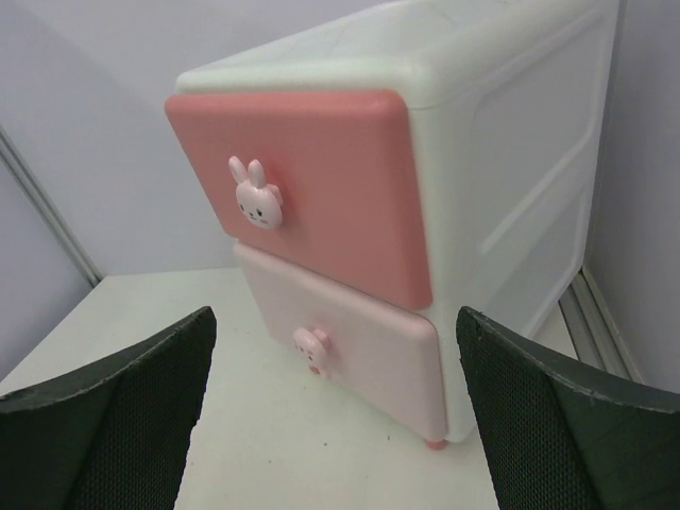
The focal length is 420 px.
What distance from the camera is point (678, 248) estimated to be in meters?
0.473

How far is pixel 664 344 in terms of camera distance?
51.4 cm

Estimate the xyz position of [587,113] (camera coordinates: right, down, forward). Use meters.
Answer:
(0.292, -0.168, 0.483)

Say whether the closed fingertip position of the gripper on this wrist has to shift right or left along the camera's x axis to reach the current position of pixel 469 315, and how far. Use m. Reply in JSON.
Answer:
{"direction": "right", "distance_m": 0.044}

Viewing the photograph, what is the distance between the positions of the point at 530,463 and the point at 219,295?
89.9 centimetres

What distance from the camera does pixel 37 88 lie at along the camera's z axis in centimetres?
84.4

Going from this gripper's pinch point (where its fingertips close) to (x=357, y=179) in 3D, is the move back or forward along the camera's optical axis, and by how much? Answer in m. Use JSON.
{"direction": "forward", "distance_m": 0.156}

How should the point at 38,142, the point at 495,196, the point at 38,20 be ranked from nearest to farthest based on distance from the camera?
1. the point at 495,196
2. the point at 38,20
3. the point at 38,142

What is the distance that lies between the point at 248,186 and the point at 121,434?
31.8 cm

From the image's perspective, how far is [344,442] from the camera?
1.909ft

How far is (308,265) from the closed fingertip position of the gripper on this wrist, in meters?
0.290

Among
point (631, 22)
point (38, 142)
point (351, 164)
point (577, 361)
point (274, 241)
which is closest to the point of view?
point (577, 361)

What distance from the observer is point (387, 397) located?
47.5 centimetres

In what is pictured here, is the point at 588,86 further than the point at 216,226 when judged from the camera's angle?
No

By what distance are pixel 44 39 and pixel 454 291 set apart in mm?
898

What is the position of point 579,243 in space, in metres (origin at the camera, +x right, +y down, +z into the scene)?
(0.361, -0.018, 0.616)

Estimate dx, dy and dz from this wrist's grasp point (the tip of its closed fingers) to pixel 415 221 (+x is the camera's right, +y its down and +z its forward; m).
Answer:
(0.059, -0.046, 0.157)

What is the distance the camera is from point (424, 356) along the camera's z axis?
1.250ft

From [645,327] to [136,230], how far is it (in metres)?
1.040

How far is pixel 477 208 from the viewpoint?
0.341m

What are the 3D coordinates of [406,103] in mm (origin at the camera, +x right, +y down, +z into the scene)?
(43, -97, 263)

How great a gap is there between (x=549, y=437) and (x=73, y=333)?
1.087 meters

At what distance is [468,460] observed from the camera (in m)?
0.526

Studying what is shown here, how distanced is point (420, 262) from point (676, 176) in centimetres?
36.2

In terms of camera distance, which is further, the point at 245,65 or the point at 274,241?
the point at 274,241

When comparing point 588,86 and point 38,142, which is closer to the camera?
point 588,86

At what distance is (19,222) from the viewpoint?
975mm
